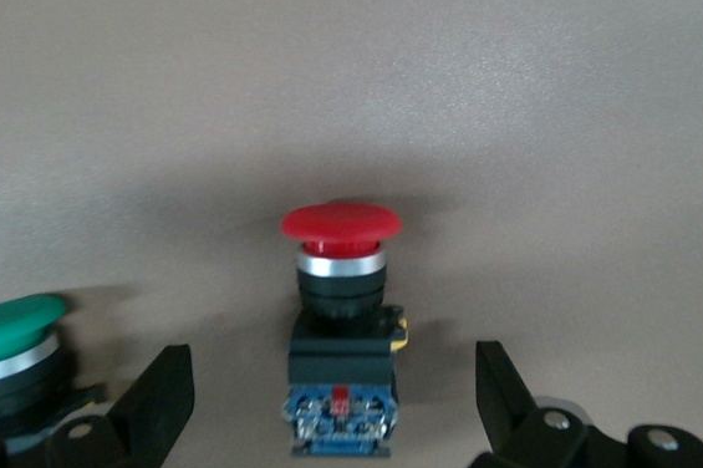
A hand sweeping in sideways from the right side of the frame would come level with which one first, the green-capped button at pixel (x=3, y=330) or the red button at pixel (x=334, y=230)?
the red button
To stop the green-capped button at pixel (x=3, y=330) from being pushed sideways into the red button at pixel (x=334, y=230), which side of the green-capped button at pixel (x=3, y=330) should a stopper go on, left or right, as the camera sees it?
right
